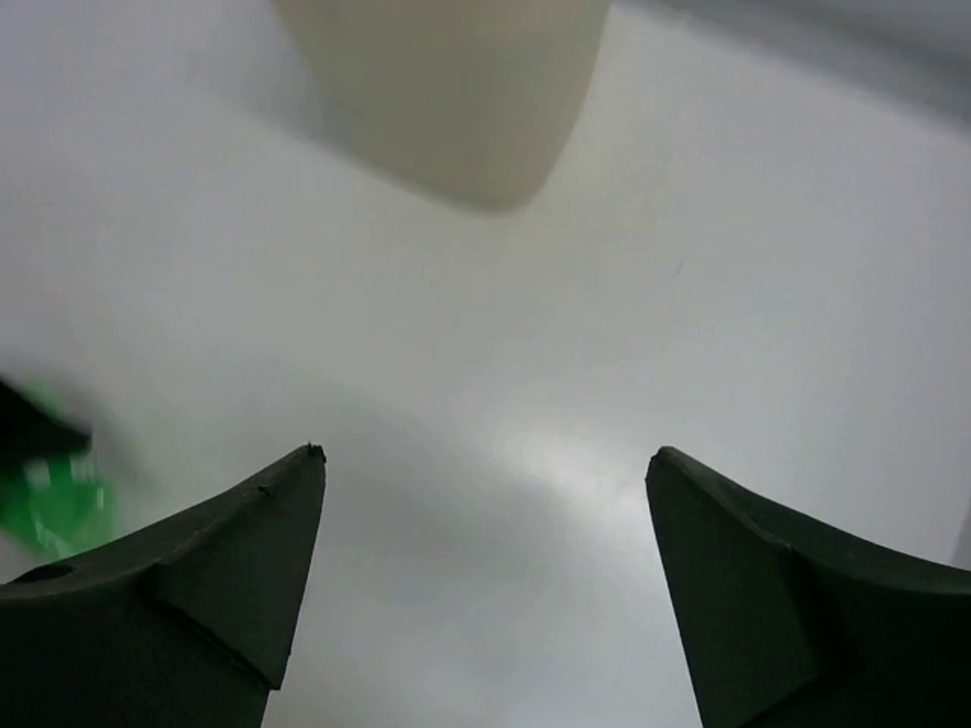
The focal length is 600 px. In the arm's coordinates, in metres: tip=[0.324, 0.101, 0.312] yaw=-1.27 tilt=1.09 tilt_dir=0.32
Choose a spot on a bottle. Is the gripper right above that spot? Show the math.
Bottle: pixel (457, 94)
Going straight down, the gripper lands at: (507, 494)
Offset right in the image ~ -0.022 m
Offset up in the image ~ 0.215 m
Image right, in the arm's axes = (cos(yaw), sin(yaw)) = (cos(-1.27), sin(-1.27)) = (0.296, -0.955)
Image up, in the arm's axes = (-sin(yaw), cos(yaw)) = (0.955, 0.296)
Move = offset right * image right + offset up * image up = -0.022 * (0.296, -0.955) + 0.215 * (0.955, 0.296) = (0.199, 0.085) m
Goal = tip + move = (0.324, 0.101) + (0.199, 0.085) = (0.523, 0.186) m
Length of the move = sqrt(0.199**2 + 0.085**2) = 0.216 m
Lined up (within 0.02 m)? 0.216 >= 0.02, so no
